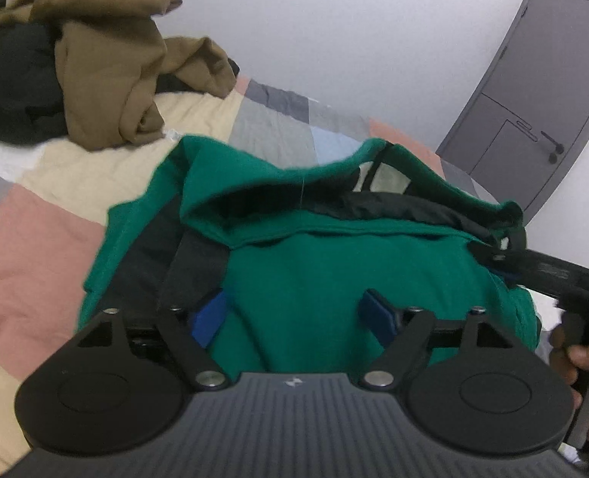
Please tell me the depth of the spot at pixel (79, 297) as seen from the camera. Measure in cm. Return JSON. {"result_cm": 18.4}
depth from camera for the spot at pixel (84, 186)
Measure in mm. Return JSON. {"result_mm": 257}
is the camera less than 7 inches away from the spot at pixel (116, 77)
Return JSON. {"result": false}
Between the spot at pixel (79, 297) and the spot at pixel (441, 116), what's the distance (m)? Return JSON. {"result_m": 2.103}
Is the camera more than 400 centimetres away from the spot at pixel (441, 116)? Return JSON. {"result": false}
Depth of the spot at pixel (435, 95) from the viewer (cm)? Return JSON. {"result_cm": 154.9}
